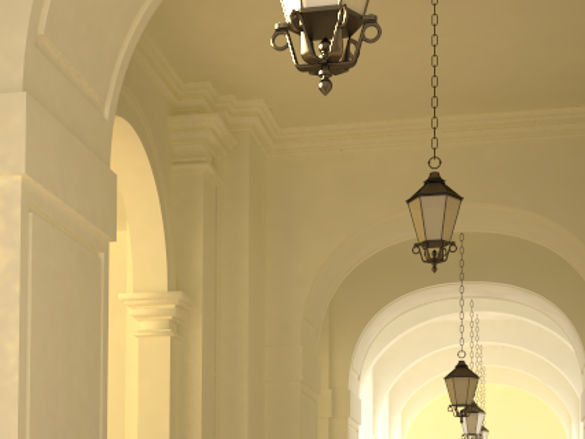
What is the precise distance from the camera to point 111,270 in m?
20.0

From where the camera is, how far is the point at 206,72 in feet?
43.5

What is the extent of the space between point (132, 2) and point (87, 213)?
1.35 m

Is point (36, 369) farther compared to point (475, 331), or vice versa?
point (475, 331)

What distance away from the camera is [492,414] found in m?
40.0

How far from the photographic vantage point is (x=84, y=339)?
703 cm

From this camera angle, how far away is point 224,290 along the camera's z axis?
45.2ft

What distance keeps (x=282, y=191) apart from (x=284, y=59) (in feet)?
7.85

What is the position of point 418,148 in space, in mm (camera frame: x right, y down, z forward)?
(1471, -791, 14836)

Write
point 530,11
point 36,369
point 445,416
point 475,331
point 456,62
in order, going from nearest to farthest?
point 36,369 → point 530,11 → point 456,62 → point 475,331 → point 445,416

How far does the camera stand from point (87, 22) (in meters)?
7.19

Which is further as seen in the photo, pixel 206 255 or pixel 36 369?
pixel 206 255

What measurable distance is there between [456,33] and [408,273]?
7135 mm

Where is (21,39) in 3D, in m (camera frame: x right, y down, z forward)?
(-1.40, -0.91, 6.47)

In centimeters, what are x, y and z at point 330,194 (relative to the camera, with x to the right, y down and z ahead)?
(45, -28, 1489)

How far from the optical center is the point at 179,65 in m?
13.1

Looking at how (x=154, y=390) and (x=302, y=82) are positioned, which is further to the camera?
(x=302, y=82)

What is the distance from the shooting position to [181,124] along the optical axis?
1336cm

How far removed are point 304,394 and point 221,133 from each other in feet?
11.1

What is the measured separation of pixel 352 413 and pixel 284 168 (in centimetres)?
535

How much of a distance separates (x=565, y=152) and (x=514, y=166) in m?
0.58

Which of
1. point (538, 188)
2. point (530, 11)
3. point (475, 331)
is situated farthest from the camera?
point (475, 331)

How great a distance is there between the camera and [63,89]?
6977mm
